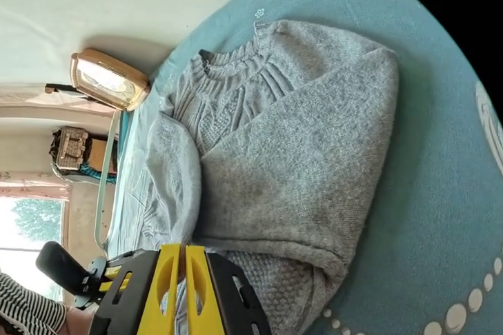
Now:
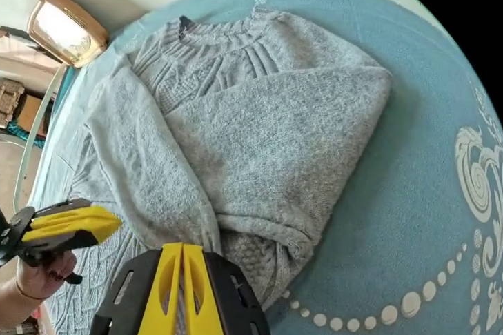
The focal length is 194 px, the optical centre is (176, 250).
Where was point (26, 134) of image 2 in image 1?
[98, 173]
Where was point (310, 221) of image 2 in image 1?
[340, 239]
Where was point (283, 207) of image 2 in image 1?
[311, 230]
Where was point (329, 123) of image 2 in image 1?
[345, 133]
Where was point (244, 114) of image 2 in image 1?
[271, 142]
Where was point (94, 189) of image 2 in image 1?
[161, 224]
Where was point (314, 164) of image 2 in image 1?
[336, 181]
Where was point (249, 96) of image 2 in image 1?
[272, 123]
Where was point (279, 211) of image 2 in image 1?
[307, 233]
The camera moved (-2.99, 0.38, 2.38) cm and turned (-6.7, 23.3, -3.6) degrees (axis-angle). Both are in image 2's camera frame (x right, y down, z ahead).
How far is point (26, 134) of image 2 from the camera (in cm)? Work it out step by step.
Same point in image 1: (98, 173)
Lens distortion: too large to triangulate
Estimated depth ≈ 146.8 cm
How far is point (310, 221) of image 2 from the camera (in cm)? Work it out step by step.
Same point in image 1: (340, 239)
Lens distortion: too large to triangulate
Estimated depth ≈ 11.3 cm
